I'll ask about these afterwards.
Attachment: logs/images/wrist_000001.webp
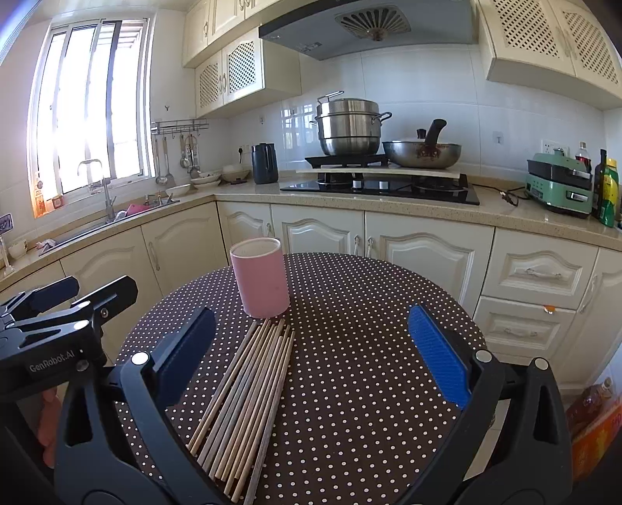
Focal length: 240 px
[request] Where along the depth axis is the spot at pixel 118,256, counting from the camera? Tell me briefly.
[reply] Close to 77.5 cm.
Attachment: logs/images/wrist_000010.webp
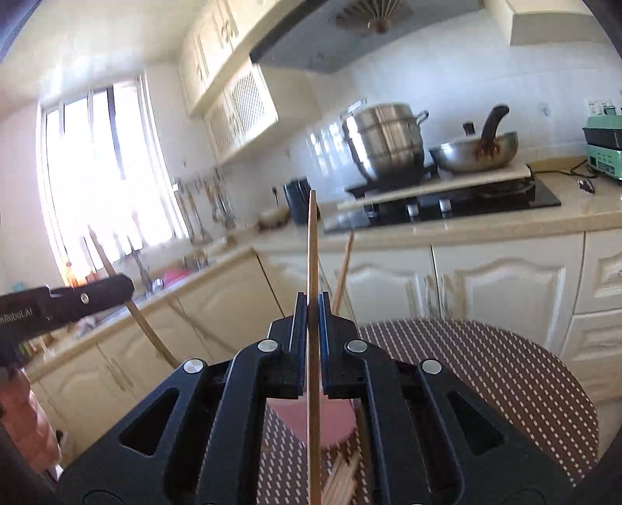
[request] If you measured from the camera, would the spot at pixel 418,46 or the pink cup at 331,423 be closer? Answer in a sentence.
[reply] Pretty sure it's the pink cup at 331,423.
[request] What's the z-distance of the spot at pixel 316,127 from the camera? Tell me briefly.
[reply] Roughly 130.4 cm.
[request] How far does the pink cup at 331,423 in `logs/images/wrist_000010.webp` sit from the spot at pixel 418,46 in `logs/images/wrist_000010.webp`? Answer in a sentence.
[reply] My estimate is 126.2 cm.
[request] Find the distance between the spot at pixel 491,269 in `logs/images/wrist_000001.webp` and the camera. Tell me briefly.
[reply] Approximately 55.2 cm.
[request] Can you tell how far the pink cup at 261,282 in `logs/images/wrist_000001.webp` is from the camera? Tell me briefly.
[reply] 34.3 cm, roughly.
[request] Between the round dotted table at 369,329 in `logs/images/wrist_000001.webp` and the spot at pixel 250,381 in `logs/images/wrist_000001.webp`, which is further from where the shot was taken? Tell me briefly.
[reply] the round dotted table at 369,329 in `logs/images/wrist_000001.webp`
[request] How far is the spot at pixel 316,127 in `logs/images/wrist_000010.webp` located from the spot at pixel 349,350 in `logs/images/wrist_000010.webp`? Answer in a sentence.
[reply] That's roughly 141.1 cm.
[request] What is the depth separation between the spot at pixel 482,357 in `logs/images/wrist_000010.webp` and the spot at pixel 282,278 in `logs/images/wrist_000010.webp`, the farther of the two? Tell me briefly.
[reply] Approximately 82.4 cm.
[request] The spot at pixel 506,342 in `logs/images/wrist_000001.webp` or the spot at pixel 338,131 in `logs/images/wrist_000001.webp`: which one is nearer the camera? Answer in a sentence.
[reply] The spot at pixel 506,342 in `logs/images/wrist_000001.webp` sits closer.
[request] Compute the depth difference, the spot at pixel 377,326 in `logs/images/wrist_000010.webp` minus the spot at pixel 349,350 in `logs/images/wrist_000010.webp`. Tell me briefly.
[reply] About 33.3 cm further away.
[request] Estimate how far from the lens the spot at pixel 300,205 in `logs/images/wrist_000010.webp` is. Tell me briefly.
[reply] 118.2 cm or so.
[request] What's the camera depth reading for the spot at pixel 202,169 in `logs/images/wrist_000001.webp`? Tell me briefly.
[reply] About 162.2 cm.
